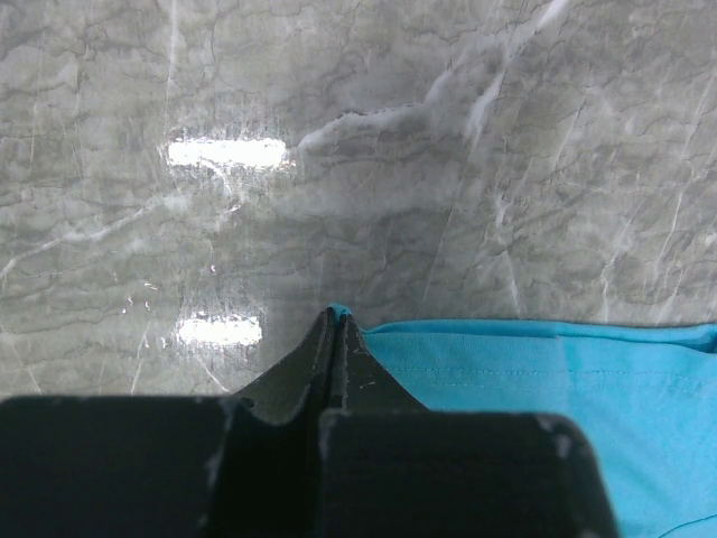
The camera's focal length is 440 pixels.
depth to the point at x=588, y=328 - 16 cm.
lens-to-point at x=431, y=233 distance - 15 cm.
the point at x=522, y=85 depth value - 14 cm.
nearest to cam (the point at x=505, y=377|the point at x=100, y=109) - The point at x=100, y=109.
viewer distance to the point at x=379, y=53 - 13 cm.
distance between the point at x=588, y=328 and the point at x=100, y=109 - 18 cm.
